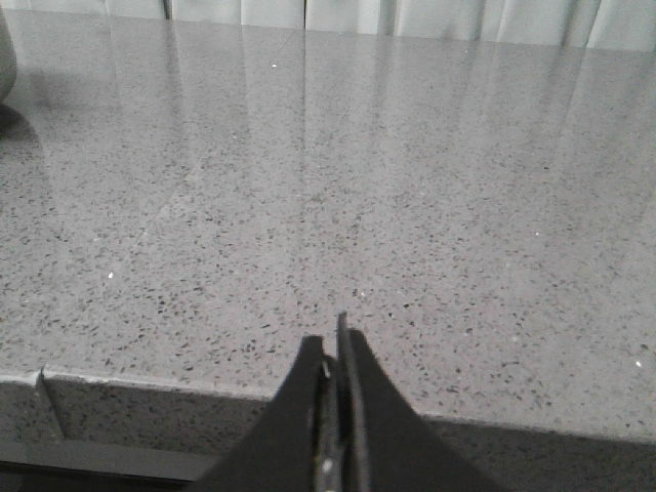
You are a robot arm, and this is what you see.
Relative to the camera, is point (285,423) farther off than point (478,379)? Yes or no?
No.

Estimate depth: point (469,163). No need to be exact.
Roughly 357 mm.

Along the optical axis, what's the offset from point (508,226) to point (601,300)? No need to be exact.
Roughly -53 mm.

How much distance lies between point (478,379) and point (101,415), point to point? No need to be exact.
Roughly 142 mm.

